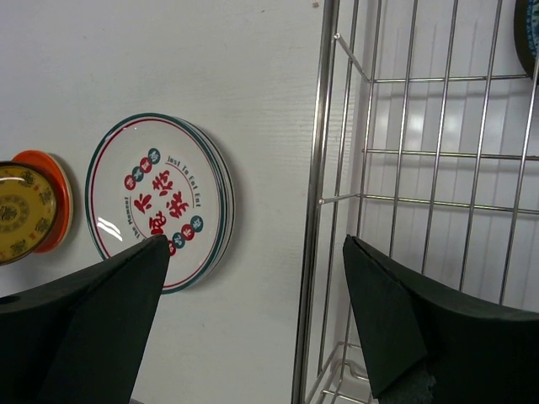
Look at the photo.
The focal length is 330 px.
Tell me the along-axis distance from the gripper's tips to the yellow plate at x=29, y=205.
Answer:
20 centimetres.
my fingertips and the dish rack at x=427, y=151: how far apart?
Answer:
19 centimetres.
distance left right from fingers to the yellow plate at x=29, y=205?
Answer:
32 centimetres to the left.
